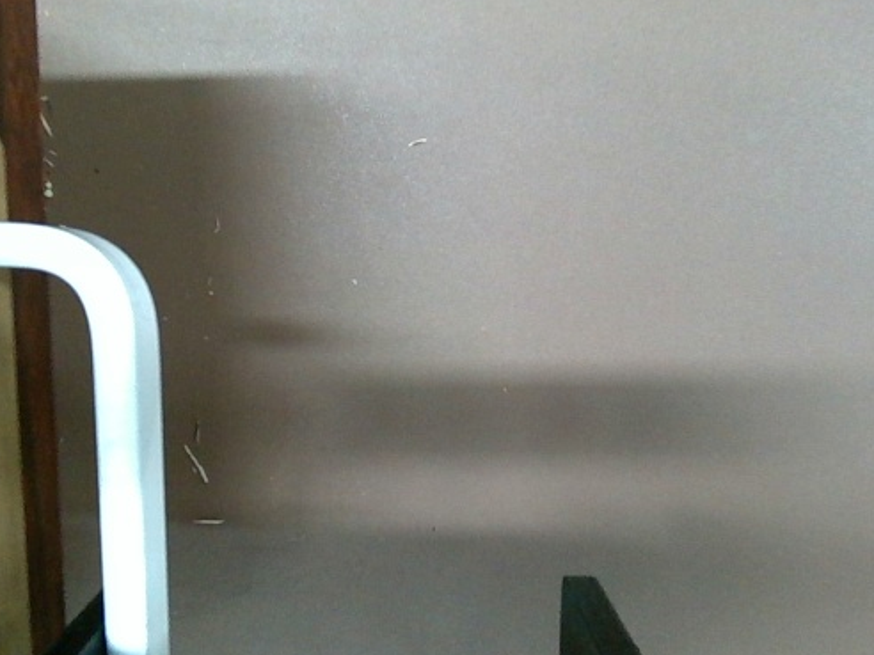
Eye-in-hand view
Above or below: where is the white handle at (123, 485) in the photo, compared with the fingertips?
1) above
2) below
1
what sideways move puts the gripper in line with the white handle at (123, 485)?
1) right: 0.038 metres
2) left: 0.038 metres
2
